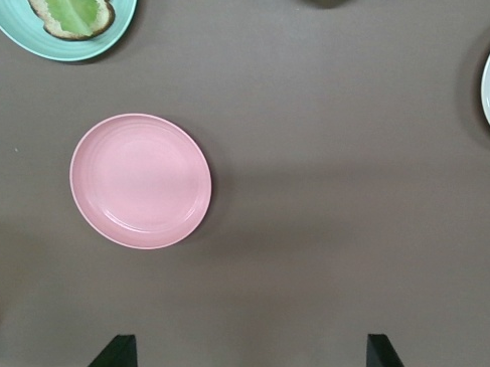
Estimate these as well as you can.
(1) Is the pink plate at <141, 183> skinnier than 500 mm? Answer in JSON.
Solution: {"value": true}
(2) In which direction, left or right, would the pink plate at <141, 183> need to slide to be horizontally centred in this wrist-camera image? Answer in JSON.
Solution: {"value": "right"}
